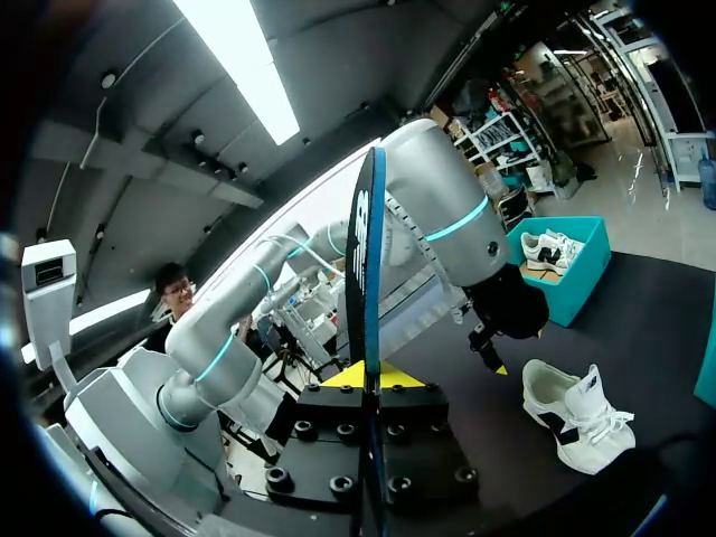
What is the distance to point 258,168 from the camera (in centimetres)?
374.8

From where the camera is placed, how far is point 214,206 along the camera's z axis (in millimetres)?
3717

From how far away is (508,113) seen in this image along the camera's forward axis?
2211mm

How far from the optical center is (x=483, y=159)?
3605mm

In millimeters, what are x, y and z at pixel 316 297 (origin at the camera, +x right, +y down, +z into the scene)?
(-1073, 399, 4286)

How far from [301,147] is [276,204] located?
1.30m

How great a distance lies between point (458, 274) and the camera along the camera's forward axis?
252 millimetres

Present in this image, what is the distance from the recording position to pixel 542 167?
2.38 meters

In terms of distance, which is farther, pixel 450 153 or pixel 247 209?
pixel 247 209

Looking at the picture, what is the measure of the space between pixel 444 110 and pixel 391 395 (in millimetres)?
5050

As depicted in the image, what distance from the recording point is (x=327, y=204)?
14.685ft

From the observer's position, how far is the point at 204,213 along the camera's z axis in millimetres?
3598

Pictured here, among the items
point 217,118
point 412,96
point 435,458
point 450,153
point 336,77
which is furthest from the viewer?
point 412,96

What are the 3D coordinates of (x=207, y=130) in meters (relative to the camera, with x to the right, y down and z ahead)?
(-1.971, -1.725, 1.864)

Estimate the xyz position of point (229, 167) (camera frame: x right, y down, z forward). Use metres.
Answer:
(-2.320, -1.750, 2.988)

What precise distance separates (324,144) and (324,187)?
966mm

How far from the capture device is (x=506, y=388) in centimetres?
43.4

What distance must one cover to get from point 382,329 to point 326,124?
447.5cm

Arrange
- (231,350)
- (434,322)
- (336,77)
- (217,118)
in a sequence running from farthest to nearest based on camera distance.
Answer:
(336,77) > (217,118) > (434,322) > (231,350)

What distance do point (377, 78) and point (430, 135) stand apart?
4688mm

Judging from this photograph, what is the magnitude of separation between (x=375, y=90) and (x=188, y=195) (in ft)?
13.08

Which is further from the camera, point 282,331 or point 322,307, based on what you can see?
point 322,307

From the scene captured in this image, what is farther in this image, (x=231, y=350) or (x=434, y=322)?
(x=434, y=322)
